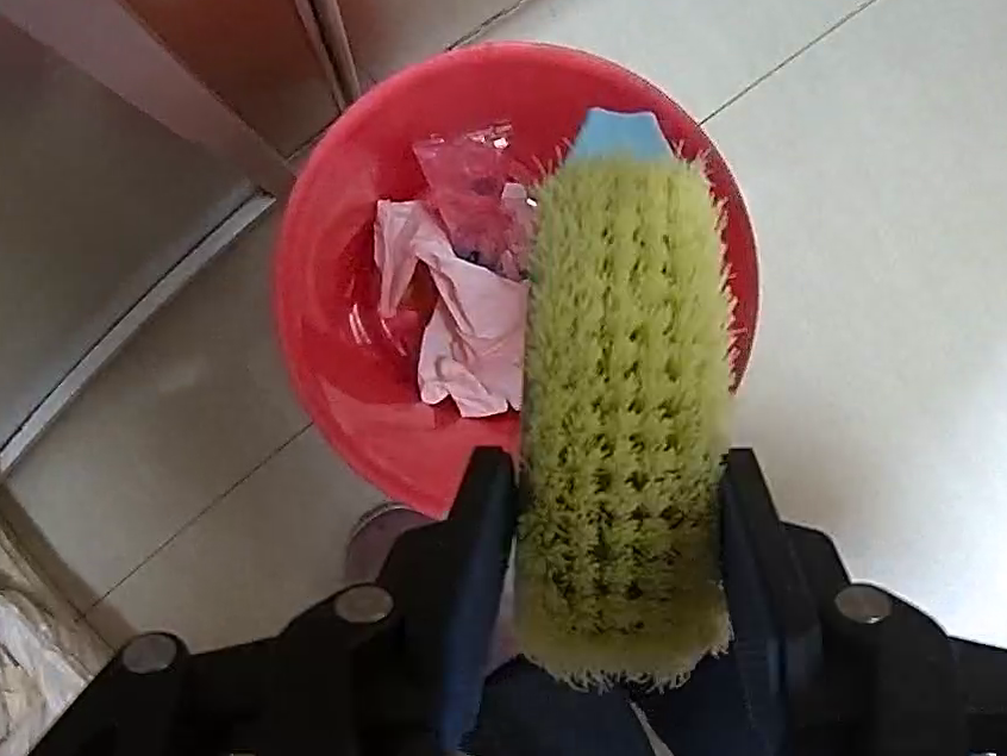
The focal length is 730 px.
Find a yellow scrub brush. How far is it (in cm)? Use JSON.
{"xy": [625, 378], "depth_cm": 9.7}
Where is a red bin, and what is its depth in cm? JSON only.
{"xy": [345, 307], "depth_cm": 40.3}
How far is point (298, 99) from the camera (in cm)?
35.2
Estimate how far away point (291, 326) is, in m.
0.294
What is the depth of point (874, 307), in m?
0.614
